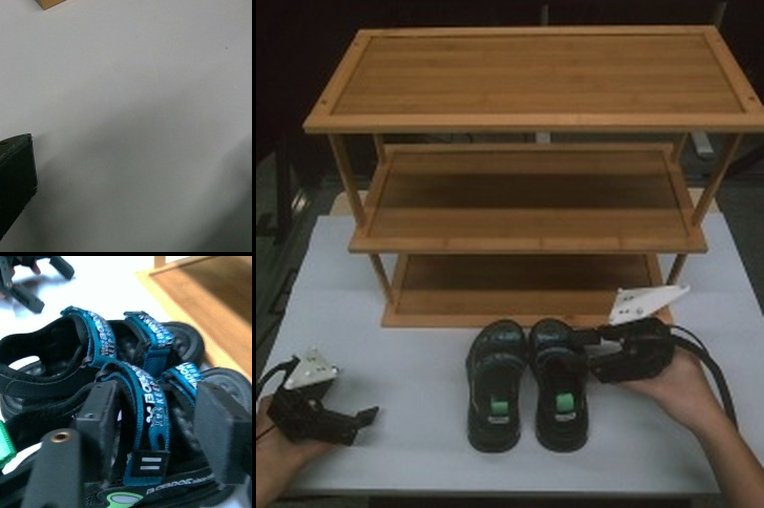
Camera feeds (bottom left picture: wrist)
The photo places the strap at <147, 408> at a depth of 10.7 centimeters.
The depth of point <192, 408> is 11.9 centimeters.
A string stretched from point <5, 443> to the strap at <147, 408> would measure 5.9 centimeters.
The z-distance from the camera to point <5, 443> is 8.3 centimeters.
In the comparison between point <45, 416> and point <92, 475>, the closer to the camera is point <92, 475>.
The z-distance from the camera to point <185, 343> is 20.6 centimeters.
